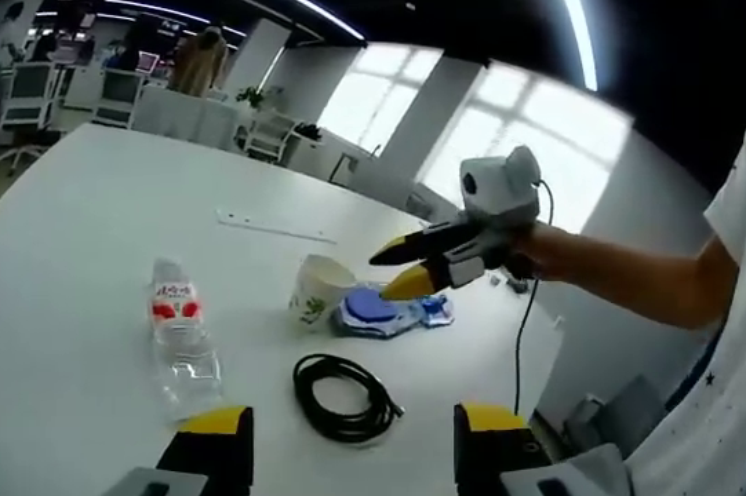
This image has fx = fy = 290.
Moving the white paper cup and the bottle at pixel (185, 356) only sideways so that one eclipses the other as seen from the camera, which does the eclipsing, the white paper cup or the bottle at pixel (185, 356)?
the bottle
If the arm must stay on the far side of the bottle at pixel (185, 356) from the white paper cup, which side of the bottle at pixel (185, 356) should it be on, right or left?
left
If you scanned the image starting at its left edge, which would you reach last, the bottle at pixel (185, 356) or the white paper cup?
the white paper cup
If the only one of the white paper cup and the bottle at pixel (185, 356) left unmoved is the one nearest the lens, is the white paper cup left unmoved?
no
